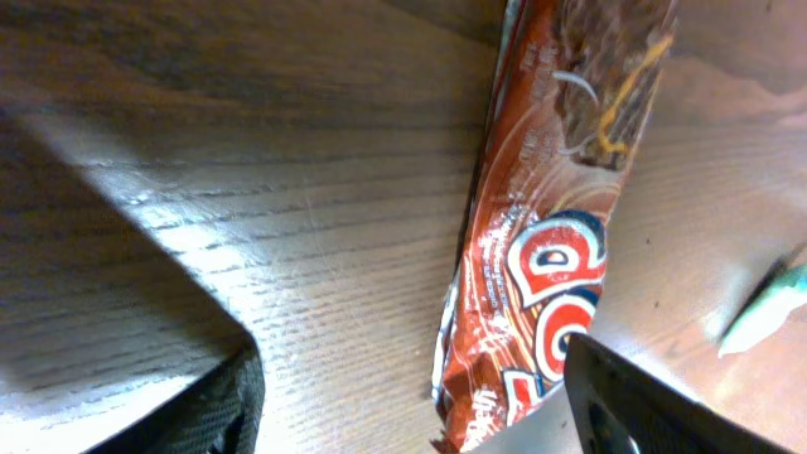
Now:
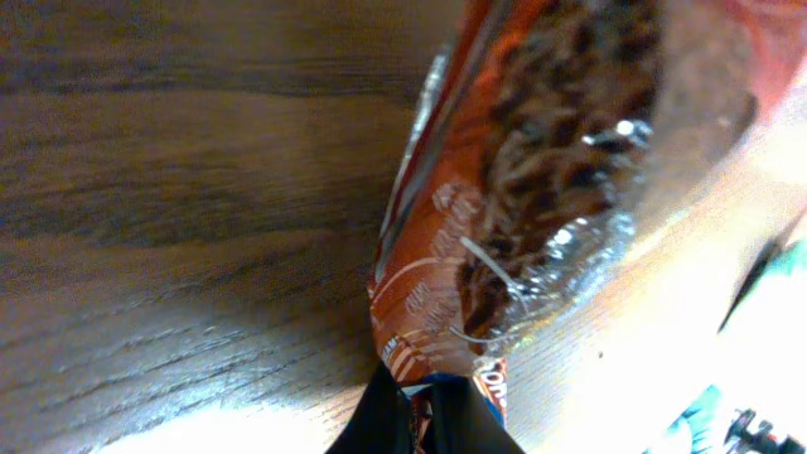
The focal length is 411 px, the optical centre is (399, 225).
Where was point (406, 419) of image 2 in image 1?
on the gripper
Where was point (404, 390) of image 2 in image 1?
on the gripper
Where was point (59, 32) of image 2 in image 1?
out of view
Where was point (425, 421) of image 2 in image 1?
on the gripper
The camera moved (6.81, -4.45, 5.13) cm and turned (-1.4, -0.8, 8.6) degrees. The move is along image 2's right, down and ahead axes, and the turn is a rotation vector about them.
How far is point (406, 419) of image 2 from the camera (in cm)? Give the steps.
In image 1: it moves with the camera, so can't triangulate
Estimated depth ≈ 6.3 cm
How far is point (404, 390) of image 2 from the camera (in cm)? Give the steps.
In image 1: it moves with the camera, so can't triangulate
Estimated depth ≈ 6.9 cm
